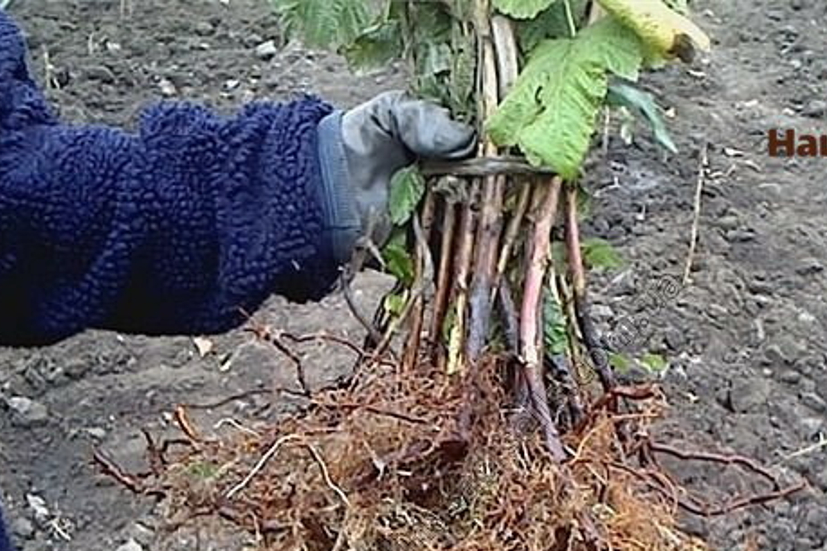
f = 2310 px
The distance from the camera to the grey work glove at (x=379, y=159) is 1.53 m.
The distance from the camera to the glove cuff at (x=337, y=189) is 1.52 m.
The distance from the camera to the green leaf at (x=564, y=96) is 1.47 m.
